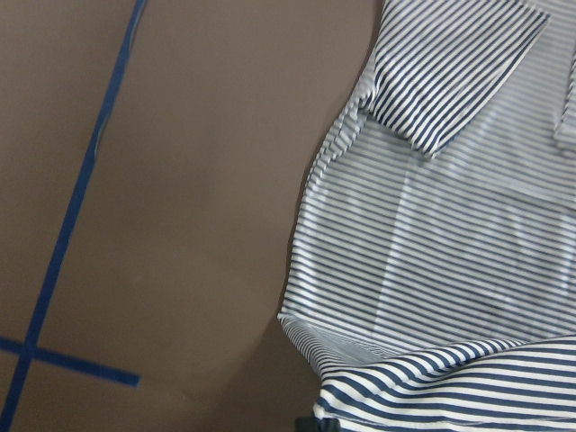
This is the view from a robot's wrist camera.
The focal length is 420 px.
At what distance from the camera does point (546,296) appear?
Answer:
36 cm
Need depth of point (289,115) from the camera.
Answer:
37 cm
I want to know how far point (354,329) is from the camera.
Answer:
35 cm
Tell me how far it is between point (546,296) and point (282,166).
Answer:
26 cm
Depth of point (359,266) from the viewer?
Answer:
36 cm
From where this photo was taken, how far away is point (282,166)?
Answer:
37 cm
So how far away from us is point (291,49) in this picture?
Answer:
38 cm
